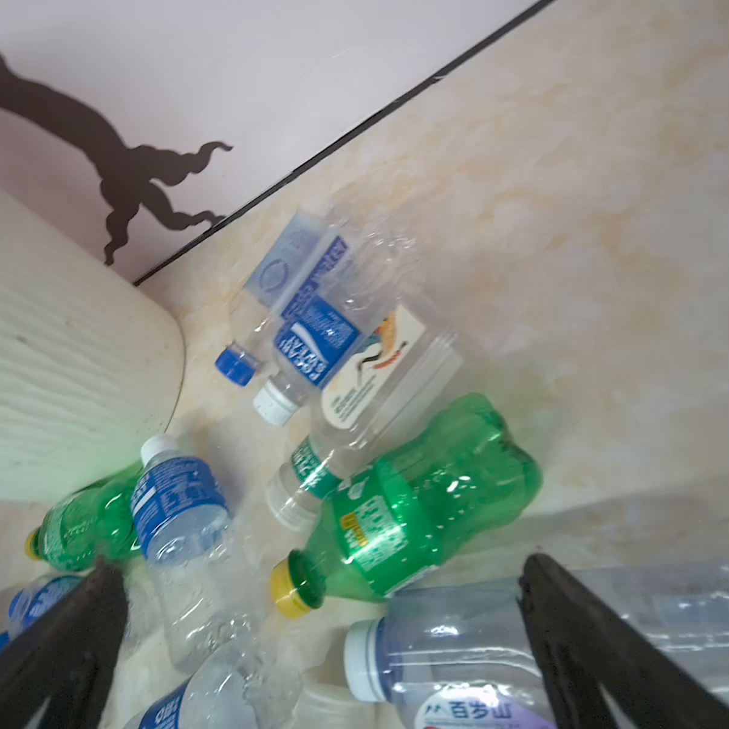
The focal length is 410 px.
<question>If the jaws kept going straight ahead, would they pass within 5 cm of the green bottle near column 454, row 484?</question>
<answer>no</answer>
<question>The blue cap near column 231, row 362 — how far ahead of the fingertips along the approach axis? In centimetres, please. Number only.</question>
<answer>23.3</answer>
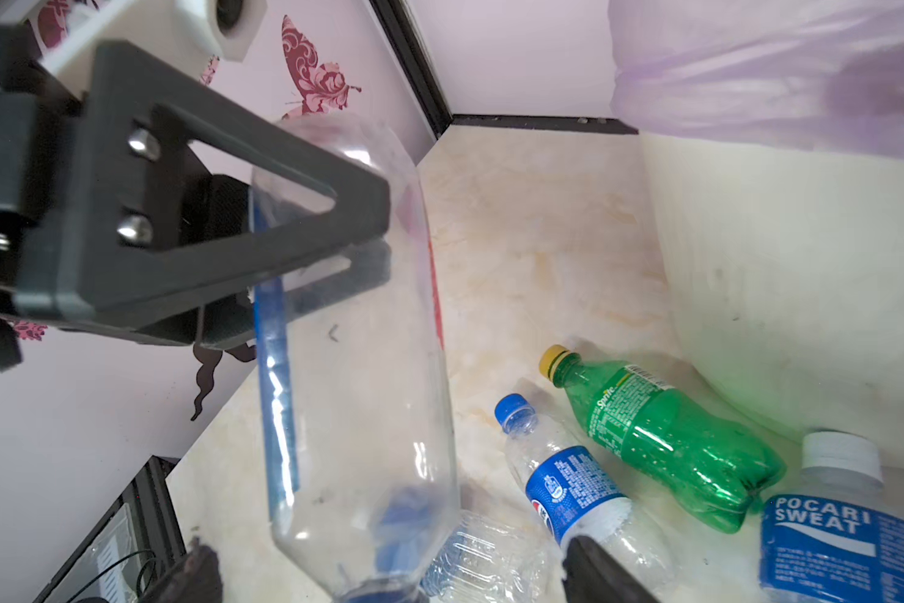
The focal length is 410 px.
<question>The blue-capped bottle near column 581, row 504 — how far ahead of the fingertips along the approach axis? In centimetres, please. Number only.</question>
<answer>12.6</answer>
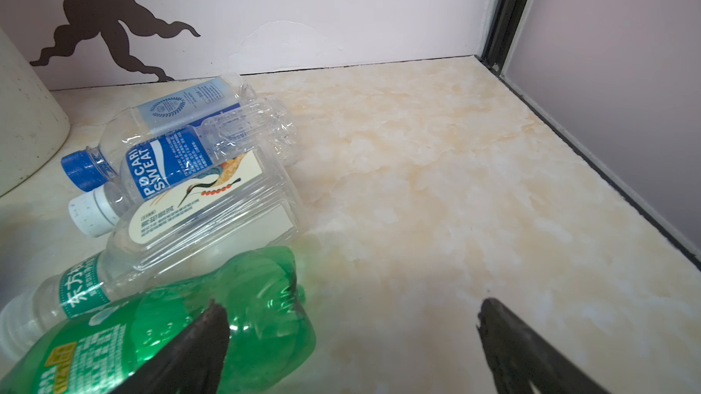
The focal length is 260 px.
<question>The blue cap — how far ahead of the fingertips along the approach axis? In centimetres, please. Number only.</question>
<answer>13.1</answer>
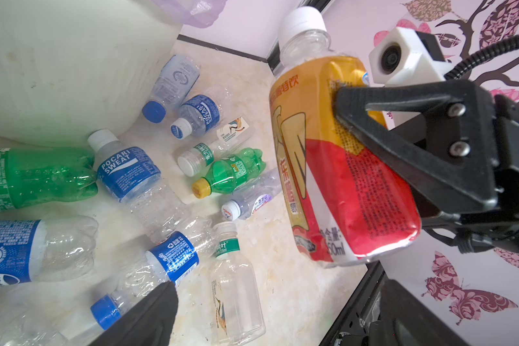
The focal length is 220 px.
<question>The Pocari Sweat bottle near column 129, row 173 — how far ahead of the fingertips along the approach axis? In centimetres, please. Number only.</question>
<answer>18.8</answer>
